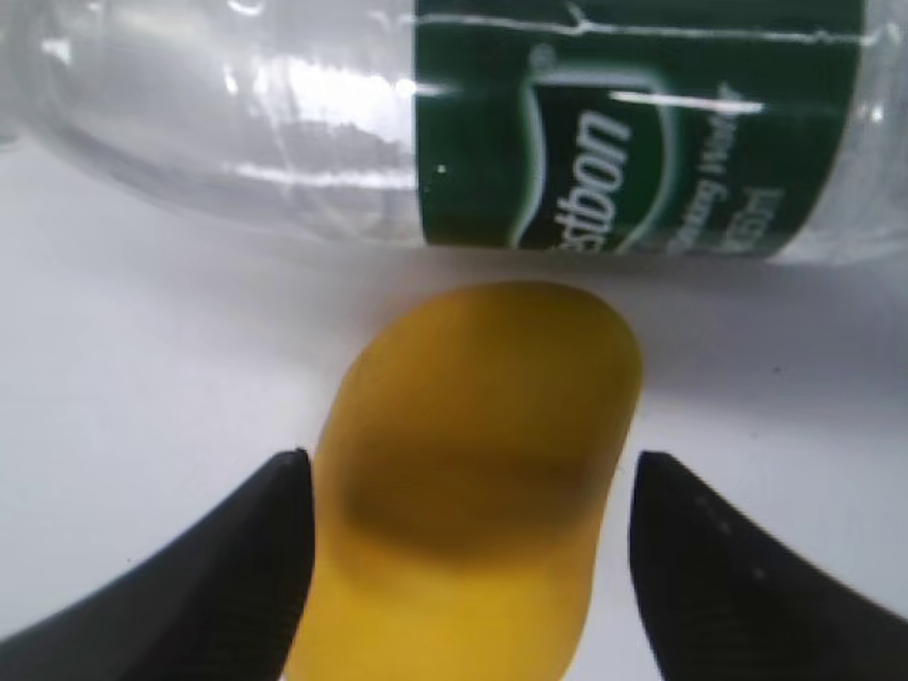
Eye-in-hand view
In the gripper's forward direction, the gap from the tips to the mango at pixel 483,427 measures 0.7 in.
